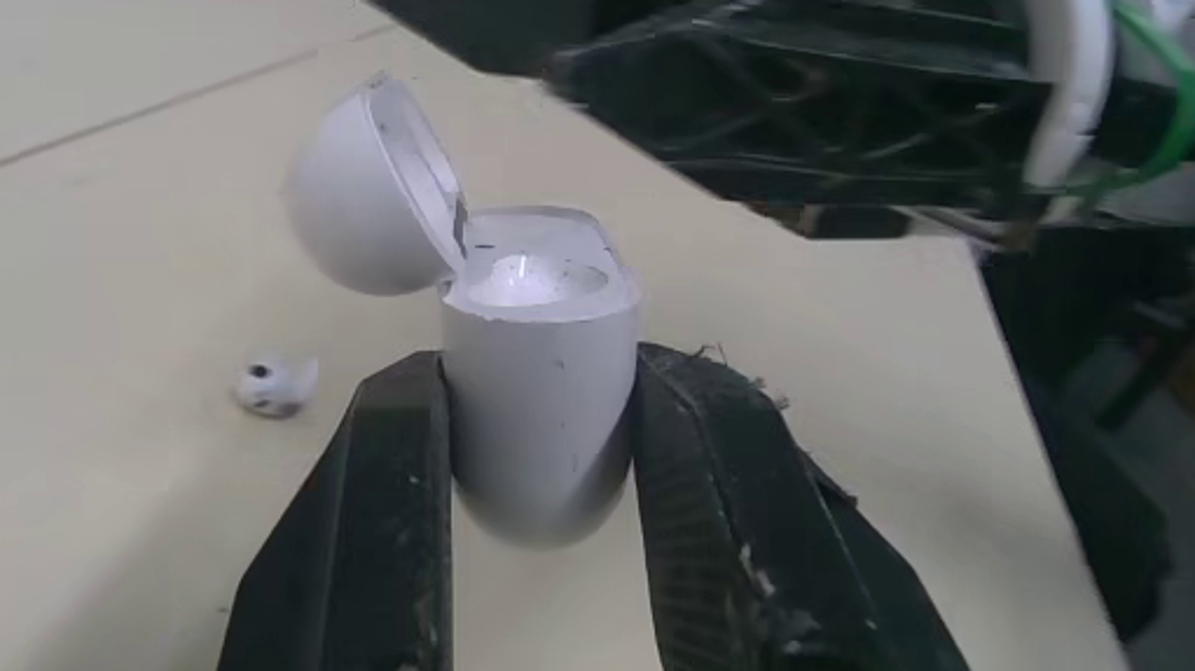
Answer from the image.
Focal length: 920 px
If the lid at x=377, y=209 and the earbud at x=272, y=386 swapped places, would the lid at x=377, y=209 look bigger to the camera afterward? -> no
To bring the camera into contact with one of the earbud at x=272, y=386 or the lid at x=377, y=209, which needs less travel? -> the lid
If this image were a map with north pointing down, which of the lid at x=377, y=209 or the earbud at x=272, y=386 would lie further north? -> the earbud
